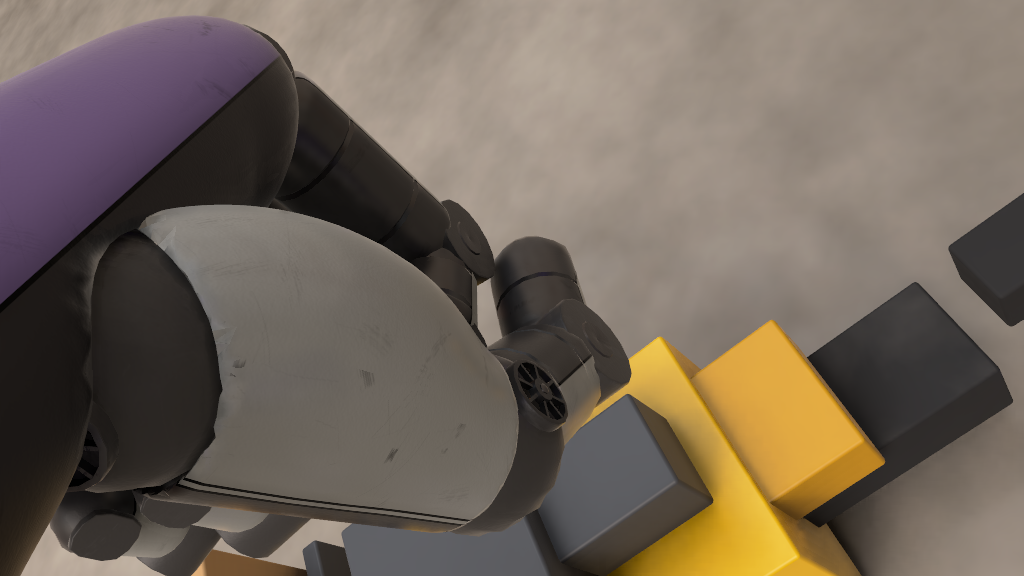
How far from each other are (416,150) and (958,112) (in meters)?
0.479

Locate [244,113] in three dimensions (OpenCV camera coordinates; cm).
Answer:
(-5.3, -3.4, 17.0)

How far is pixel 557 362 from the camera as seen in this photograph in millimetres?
209

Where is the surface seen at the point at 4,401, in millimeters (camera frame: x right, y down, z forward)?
(-57, 13, 97)

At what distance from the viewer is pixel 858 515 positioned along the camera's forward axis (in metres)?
0.479

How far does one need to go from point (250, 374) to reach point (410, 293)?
0.109 feet

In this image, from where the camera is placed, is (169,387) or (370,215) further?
(370,215)

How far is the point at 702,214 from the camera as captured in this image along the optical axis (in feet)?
2.034

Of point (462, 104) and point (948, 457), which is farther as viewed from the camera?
point (462, 104)

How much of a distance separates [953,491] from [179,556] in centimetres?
39.8

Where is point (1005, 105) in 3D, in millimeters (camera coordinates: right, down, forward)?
(302, -112, 527)

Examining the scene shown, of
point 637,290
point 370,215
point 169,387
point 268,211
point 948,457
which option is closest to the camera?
point 169,387

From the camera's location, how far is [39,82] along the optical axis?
0.448 ft

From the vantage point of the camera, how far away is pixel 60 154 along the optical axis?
0.403ft

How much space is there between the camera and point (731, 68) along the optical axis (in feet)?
2.164

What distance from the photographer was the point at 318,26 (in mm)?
1050

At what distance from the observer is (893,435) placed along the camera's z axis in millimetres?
404

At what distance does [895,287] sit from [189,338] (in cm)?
48.4

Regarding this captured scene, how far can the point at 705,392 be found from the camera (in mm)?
423

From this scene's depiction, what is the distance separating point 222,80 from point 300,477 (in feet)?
0.263

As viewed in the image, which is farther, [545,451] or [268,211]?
[545,451]

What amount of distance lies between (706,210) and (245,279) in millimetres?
526

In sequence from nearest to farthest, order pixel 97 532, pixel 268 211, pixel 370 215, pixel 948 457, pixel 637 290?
pixel 268 211 → pixel 97 532 → pixel 370 215 → pixel 948 457 → pixel 637 290
